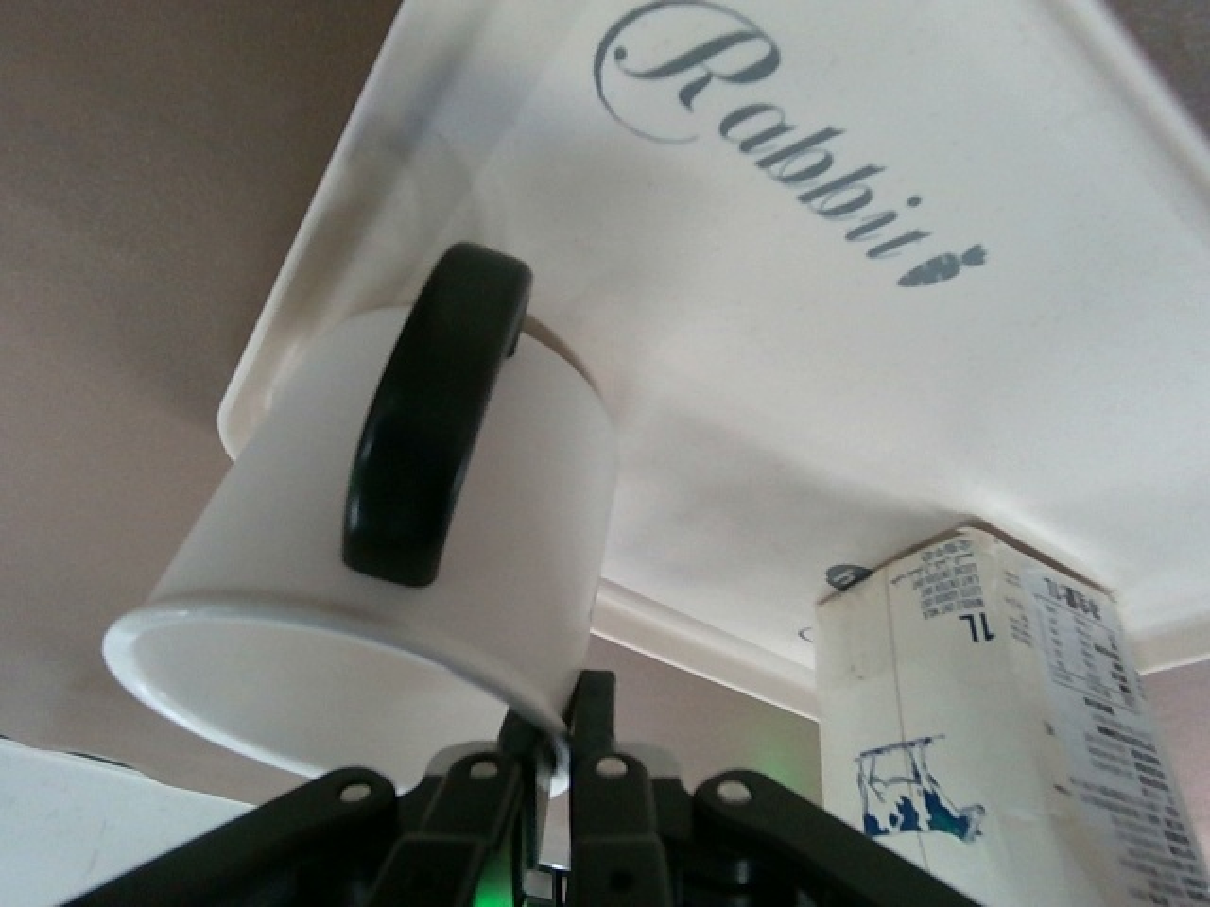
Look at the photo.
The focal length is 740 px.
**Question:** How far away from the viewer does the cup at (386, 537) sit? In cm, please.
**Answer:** 11.3 centimeters

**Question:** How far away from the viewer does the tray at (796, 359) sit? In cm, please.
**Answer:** 17.6 centimeters

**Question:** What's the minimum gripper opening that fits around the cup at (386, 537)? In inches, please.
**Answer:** 3.1 inches

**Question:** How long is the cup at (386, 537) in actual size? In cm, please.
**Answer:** 11.9 centimeters

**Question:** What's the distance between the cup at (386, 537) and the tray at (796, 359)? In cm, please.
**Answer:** 10.8 centimeters

